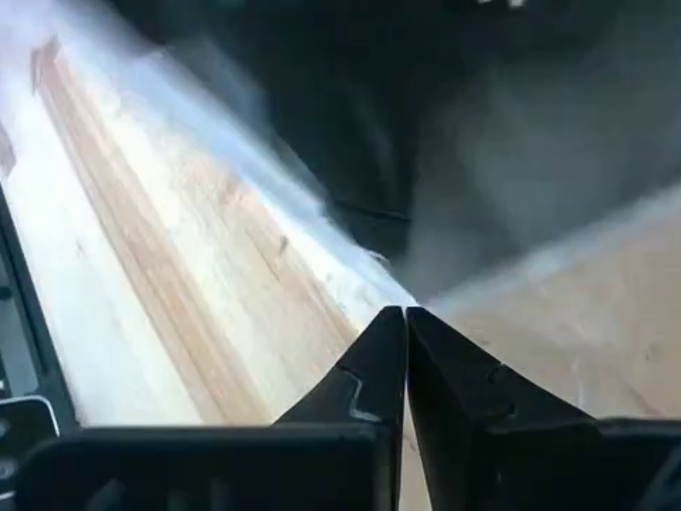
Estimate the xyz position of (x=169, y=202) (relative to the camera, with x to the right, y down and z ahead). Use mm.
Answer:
(-75, -23, 207)

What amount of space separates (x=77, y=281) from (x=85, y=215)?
0.113 feet

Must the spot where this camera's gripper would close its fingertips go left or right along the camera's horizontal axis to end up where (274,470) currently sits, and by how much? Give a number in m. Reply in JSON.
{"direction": "left", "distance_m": 0.022}

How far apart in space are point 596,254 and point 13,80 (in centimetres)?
37.7

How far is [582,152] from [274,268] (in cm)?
10.5

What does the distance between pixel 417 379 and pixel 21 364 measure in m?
0.25

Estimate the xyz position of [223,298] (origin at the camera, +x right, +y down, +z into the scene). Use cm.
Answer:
(-4.4, 1.6, 18.0)

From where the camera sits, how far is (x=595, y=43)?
0.12 meters

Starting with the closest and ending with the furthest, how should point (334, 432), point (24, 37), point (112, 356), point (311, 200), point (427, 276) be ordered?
point (334, 432), point (427, 276), point (311, 200), point (112, 356), point (24, 37)

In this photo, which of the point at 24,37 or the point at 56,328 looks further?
the point at 24,37

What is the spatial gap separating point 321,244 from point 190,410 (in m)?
0.09

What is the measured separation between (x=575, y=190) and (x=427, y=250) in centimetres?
4.2

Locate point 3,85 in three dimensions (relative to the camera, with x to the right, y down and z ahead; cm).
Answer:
(-23.5, -11.8, 33.4)

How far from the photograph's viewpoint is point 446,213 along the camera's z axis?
5.22 inches

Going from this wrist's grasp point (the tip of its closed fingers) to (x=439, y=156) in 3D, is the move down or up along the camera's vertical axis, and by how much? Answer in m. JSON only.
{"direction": "up", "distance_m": 0.047}

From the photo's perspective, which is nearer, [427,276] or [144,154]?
[427,276]

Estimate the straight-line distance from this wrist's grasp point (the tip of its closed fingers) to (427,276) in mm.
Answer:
29

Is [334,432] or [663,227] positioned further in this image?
[663,227]

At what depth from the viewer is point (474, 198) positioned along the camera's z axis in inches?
5.07

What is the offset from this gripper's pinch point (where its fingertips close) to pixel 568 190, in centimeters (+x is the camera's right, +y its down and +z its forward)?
(4.2, -3.4, 0.7)

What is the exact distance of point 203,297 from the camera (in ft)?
0.61

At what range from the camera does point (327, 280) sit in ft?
0.51

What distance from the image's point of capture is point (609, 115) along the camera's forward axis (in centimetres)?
11.2

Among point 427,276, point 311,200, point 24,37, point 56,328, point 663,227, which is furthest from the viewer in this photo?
point 24,37

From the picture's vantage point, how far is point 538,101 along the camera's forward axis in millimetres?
123

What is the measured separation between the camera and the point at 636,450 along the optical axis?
3.3 cm

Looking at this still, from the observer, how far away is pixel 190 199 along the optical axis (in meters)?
0.20
